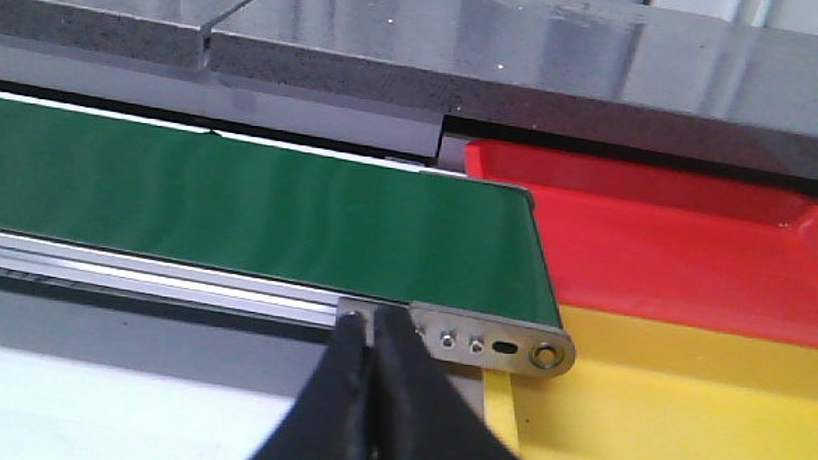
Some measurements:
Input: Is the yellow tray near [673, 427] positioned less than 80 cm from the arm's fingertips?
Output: Yes.
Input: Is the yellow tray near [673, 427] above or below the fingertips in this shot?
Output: Below.
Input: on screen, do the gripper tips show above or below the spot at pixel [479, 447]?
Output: Above.
